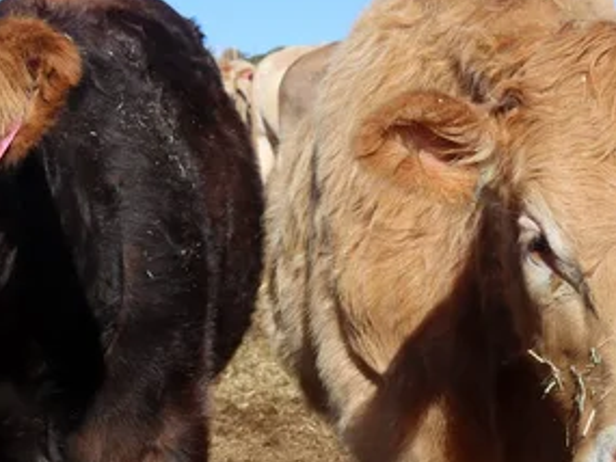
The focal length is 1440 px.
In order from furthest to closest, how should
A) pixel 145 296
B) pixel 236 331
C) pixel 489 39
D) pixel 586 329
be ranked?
pixel 236 331, pixel 145 296, pixel 489 39, pixel 586 329

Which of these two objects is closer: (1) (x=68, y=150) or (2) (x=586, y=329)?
(2) (x=586, y=329)

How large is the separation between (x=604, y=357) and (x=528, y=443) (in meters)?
0.68

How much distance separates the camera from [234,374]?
839cm

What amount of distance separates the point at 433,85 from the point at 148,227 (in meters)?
0.91

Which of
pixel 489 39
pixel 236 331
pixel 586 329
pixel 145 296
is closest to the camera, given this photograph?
pixel 586 329

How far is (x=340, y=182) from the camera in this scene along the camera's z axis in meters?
3.65

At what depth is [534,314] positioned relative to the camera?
2686 mm

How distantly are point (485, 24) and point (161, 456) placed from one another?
1.37 metres

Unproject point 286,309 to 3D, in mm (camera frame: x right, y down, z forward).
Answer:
(-64, 234, 4264)

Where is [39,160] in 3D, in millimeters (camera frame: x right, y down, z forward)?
(-684, -179, 3674)

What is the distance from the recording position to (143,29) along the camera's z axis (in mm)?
4759

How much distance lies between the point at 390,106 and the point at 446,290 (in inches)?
24.6

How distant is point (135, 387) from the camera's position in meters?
3.70

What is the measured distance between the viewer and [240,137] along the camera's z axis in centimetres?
528

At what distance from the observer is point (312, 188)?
158 inches

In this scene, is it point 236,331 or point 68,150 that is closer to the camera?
point 68,150

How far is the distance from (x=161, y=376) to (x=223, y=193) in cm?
104

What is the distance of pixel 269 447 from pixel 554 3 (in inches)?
149

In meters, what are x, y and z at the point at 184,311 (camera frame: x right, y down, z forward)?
(-0.34, 0.22, 3.91)

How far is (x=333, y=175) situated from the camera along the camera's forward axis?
3.72 meters

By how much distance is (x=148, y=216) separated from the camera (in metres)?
3.93

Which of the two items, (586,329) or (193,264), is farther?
(193,264)
